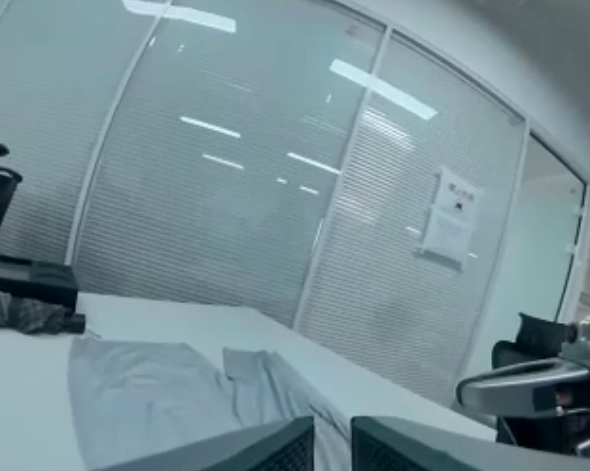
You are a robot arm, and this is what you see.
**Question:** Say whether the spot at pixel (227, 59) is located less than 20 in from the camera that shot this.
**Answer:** no

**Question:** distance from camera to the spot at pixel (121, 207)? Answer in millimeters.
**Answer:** 1205 mm

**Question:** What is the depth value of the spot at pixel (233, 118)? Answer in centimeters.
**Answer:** 127.7 cm

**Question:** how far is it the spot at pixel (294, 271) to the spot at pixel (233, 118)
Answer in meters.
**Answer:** 0.750 m

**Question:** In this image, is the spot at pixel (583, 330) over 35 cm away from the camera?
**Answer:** no

